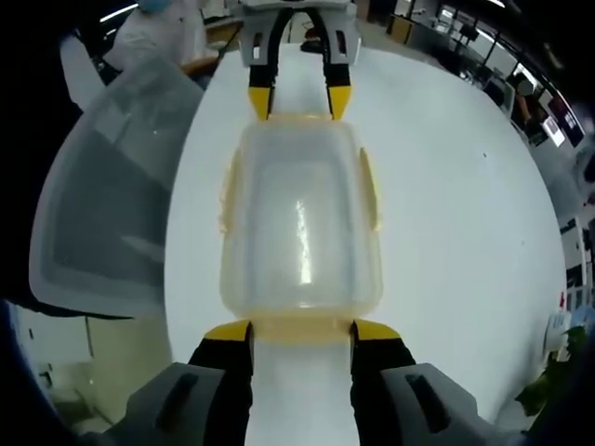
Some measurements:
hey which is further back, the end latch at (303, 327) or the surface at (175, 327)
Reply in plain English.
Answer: Given the end latch at (303, 327) and the surface at (175, 327), the farther one from the lens is the surface at (175, 327).
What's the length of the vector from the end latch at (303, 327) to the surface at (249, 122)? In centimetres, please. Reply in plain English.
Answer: Straight-line distance, the end latch at (303, 327) to the surface at (249, 122): 28.4 centimetres.
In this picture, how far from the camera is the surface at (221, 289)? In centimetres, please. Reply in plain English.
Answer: The surface at (221, 289) lies at roughly 18.5 centimetres from the camera.
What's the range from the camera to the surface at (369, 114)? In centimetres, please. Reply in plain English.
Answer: Along the camera's viewing axis, the surface at (369, 114) is 27.7 centimetres out.
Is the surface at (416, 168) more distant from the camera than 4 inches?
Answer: yep
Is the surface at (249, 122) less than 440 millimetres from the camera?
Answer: yep
